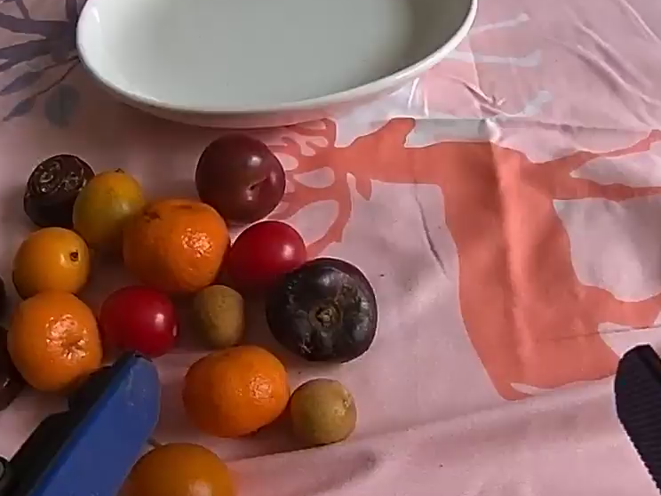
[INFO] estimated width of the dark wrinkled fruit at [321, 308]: 4.2 centimeters.
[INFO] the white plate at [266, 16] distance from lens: 34.3 centimeters.
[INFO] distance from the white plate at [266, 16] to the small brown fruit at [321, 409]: 26.3 centimeters.
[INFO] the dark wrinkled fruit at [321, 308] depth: 19.6 centimeters.
